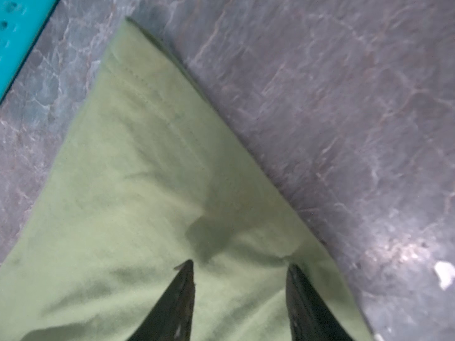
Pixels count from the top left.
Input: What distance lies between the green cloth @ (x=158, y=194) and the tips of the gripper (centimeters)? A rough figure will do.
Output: Around 6 centimetres, I'd say.
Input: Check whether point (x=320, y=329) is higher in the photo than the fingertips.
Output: No.
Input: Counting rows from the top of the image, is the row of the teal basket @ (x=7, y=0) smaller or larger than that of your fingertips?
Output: The row number is smaller for the teal basket @ (x=7, y=0).
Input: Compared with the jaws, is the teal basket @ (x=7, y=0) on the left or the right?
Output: Left, I think.
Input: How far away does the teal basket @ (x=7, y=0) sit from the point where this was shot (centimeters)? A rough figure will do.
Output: 9 centimetres from the camera.
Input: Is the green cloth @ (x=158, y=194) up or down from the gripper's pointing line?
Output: The gripper should go up.
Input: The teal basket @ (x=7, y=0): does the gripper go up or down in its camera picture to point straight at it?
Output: The answer is up.
